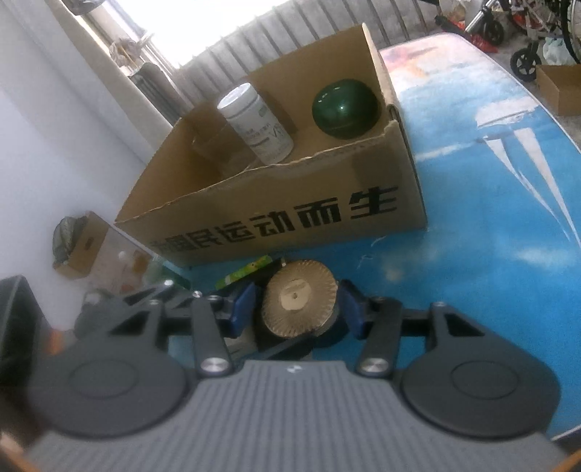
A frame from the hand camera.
At which pixel can you see the white bottle, and how far away, in metres?
(254, 123), 0.318 meters

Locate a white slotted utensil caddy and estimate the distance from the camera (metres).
Not in view.

Give me the range from the camera to the spot at pixel (259, 223).
0.214 meters.

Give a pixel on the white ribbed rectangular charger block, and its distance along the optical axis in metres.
Not in frame.

Taking depth into account, what's the distance between the open cardboard box at (291, 218) and the spot at pixel (215, 58)?
2.202 meters.

Estimate depth: the spot at pixel (441, 400).
0.041 meters.

Which is at a greater distance from the camera, the spot at pixel (447, 191) or the gold-lidded jar?
The spot at pixel (447, 191).

I'd like the distance from the camera to the counter at (472, 203).
0.190 meters.

